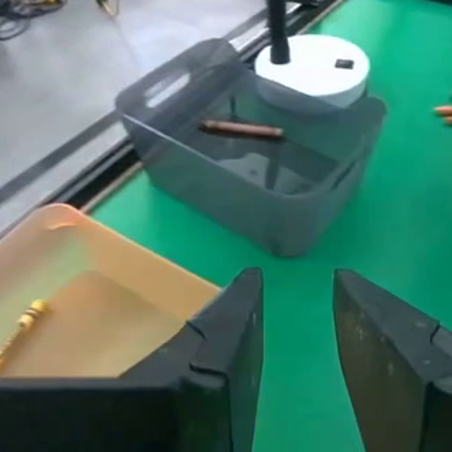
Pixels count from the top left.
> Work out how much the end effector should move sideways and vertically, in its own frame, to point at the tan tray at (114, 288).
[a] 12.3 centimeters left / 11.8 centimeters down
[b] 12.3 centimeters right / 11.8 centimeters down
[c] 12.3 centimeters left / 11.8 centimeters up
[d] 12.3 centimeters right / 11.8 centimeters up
[a] 12.3 centimeters left / 11.8 centimeters down
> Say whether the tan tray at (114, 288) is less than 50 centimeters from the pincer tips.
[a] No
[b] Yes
[b] Yes
